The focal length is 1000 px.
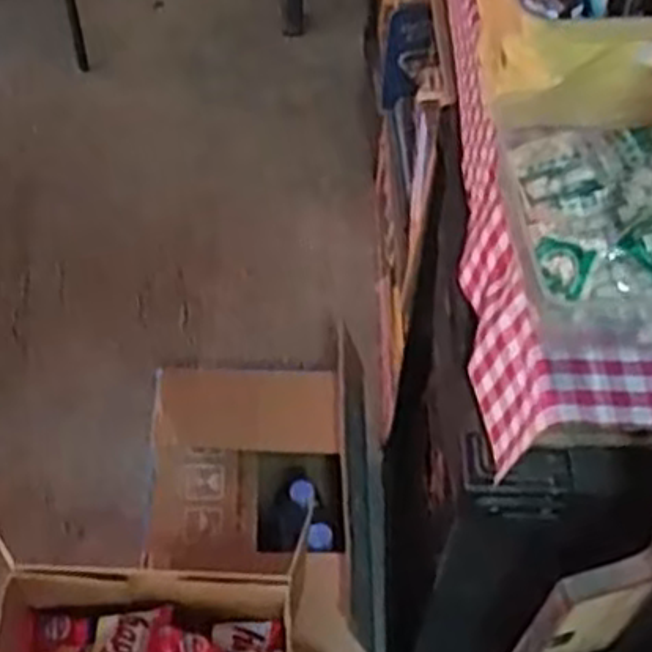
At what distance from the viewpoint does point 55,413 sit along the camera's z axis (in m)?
1.60

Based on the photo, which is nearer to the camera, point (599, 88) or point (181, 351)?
point (599, 88)

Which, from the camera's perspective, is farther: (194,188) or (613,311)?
(194,188)

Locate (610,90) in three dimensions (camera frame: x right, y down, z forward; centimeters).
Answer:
(20.8, -17.3, 74.3)

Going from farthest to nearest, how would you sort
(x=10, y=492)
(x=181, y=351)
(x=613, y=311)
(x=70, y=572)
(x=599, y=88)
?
(x=181, y=351) → (x=10, y=492) → (x=70, y=572) → (x=599, y=88) → (x=613, y=311)

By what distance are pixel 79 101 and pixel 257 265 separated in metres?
0.51

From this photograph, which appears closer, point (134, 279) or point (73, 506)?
point (73, 506)

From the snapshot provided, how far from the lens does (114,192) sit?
5.946 feet

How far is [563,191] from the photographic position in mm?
655

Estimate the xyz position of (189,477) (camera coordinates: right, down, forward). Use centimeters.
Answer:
(-17.2, 19.1, 125.0)

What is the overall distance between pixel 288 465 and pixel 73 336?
47.0cm

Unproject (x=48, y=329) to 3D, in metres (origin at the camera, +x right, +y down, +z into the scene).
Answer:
(-0.473, 0.007, 1.673)

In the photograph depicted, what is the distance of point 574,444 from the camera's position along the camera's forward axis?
75.1 centimetres

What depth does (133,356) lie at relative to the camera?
1664mm

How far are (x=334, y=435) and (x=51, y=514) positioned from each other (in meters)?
0.52

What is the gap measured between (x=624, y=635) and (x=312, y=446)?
22.91 inches

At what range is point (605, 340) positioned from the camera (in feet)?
2.17

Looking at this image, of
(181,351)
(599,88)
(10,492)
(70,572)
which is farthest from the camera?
(181,351)

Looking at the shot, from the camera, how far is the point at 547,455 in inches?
29.59

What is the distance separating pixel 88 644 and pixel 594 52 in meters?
0.66

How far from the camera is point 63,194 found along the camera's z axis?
179.7 centimetres

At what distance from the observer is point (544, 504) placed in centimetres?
75.4

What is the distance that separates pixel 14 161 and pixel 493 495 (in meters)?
1.34
